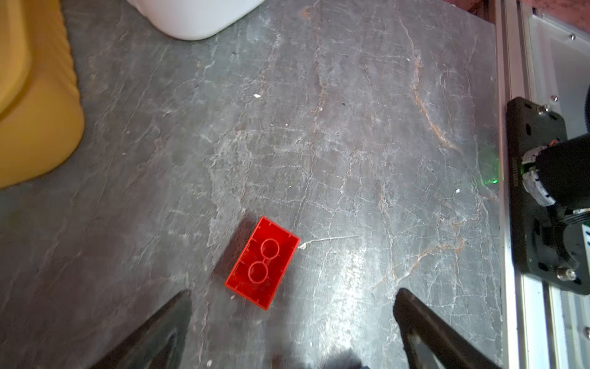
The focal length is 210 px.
lateral move to align with the yellow tub at (50,128) (inches)	left by 6.0
fingertip advance needed to reach the yellow tub at (50,128) (inches)	2.8
wrist cam up-down from the tool axis to the yellow tub at (50,128) (inches)	up by 2.3
